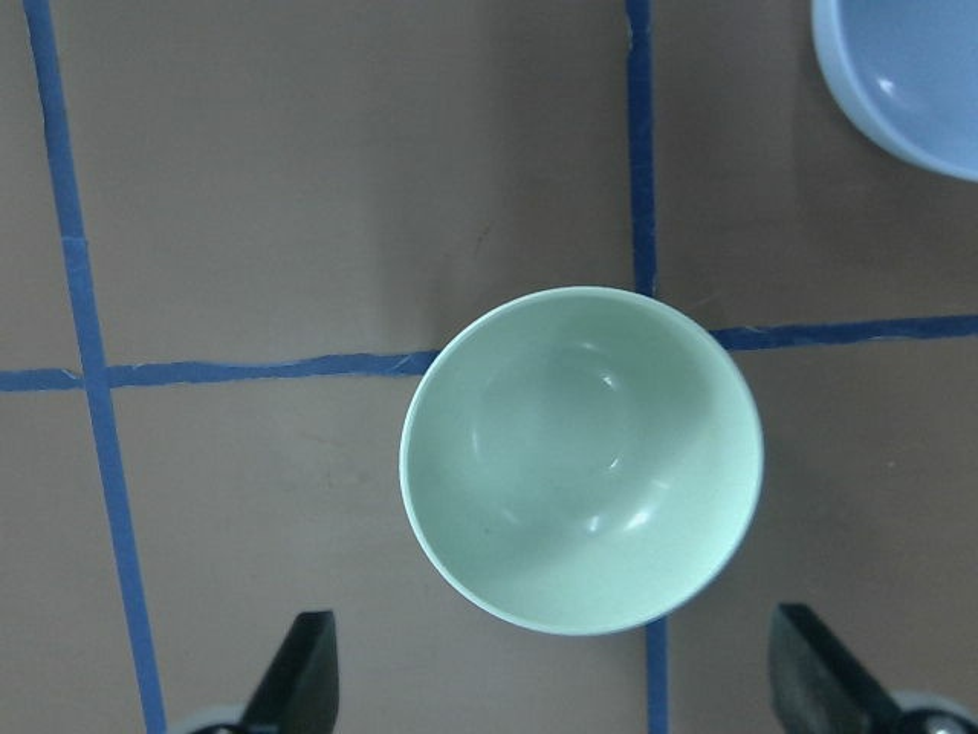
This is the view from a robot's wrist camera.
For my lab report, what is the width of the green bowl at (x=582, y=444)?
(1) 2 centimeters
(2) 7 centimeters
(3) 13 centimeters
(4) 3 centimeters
3
